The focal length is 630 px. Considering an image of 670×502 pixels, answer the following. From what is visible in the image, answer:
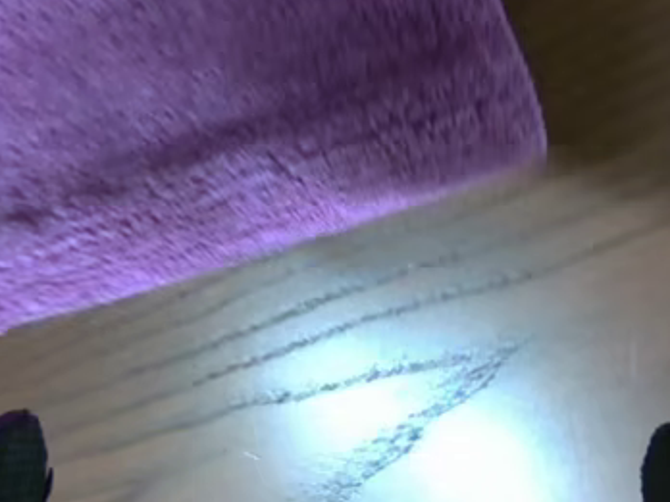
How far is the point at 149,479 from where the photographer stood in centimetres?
17.9

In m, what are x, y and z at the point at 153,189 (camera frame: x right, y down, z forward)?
(-0.043, -0.015, 0.147)

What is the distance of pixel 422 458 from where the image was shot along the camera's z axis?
0.163m

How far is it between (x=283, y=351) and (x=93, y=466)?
70mm

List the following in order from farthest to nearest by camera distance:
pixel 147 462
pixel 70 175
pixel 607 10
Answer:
pixel 147 462, pixel 70 175, pixel 607 10

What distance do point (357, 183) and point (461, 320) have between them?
4.2 centimetres

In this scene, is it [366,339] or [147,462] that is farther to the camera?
[147,462]

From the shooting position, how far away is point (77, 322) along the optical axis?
0.168 metres

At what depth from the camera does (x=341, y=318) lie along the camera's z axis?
156 mm

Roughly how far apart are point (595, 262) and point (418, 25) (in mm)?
67

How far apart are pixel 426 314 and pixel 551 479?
2.15 inches

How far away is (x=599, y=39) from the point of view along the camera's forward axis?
0.425 feet

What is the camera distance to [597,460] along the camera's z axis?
155 millimetres

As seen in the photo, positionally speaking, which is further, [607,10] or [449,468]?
[449,468]

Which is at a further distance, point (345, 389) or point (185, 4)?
point (345, 389)

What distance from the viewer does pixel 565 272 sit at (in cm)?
14.4

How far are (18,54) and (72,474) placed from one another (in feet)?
0.384

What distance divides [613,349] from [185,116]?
11.4 centimetres

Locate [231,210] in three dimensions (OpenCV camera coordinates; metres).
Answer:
(-0.024, -0.009, 0.146)

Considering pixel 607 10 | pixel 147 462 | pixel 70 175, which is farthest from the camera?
pixel 147 462

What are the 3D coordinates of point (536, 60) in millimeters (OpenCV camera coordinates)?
(43, -41, 133)

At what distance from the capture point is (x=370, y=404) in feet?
0.529

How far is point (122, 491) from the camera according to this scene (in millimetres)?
181
